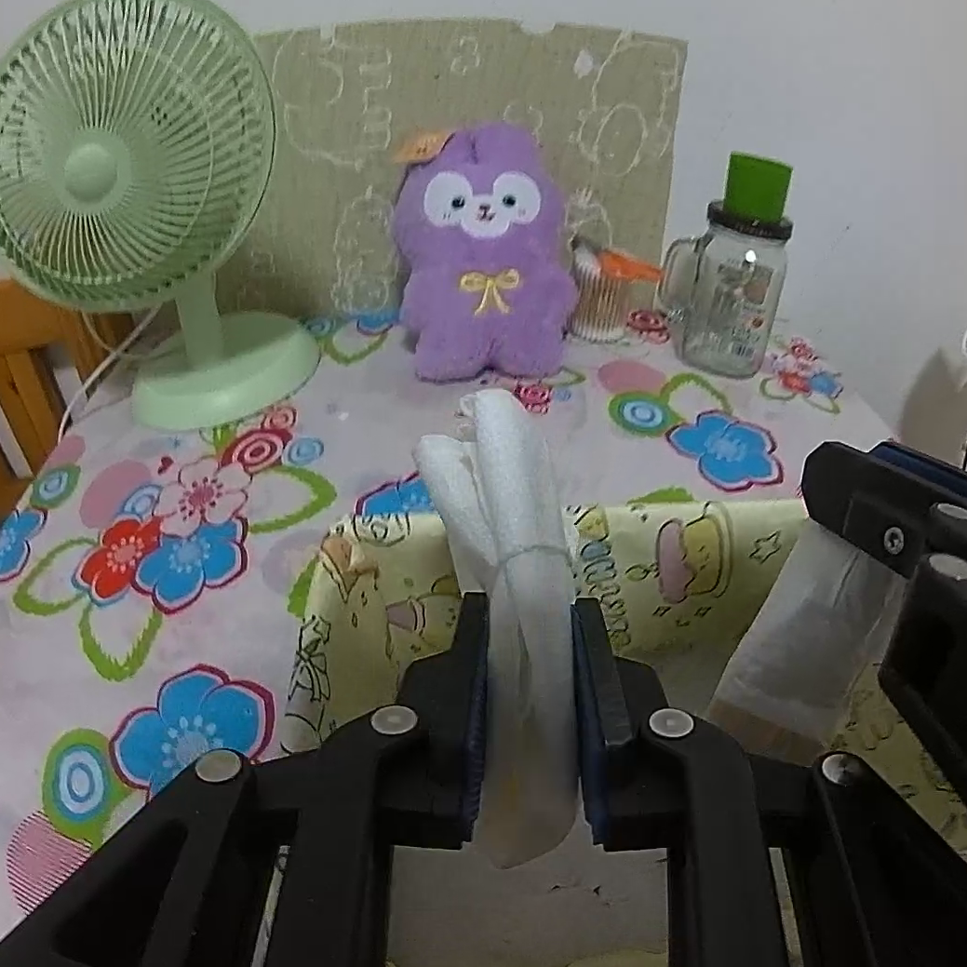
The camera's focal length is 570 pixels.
Which of the plush or the green fan could a straight wire from the camera reach using the shorter length?
[a] the green fan
[b] the plush
[a]
Which side of the frame, right or left, is free of the green fan?
[a] left
[b] right
[b]
With view-space z negative in front of the camera, would the green fan or the plush have a z of greater magnitude? Select the green fan or the plush.
[a] the green fan
[b] the plush
[b]
Is pulling the plush to the right in the photo a way to move it away from the green fan?
[a] no
[b] yes
[b]
